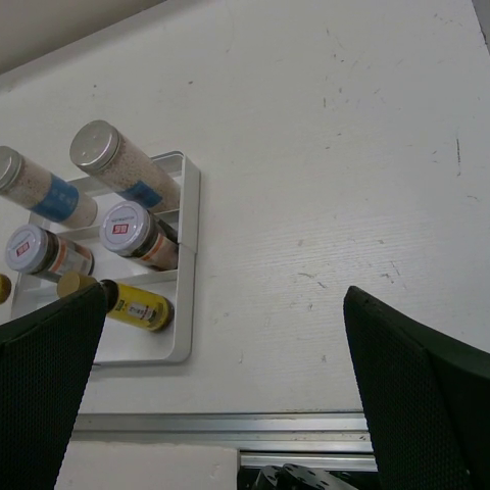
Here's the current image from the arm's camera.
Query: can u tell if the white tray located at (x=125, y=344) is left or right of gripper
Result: Left.
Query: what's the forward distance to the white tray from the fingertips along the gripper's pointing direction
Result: ~14.5 cm.
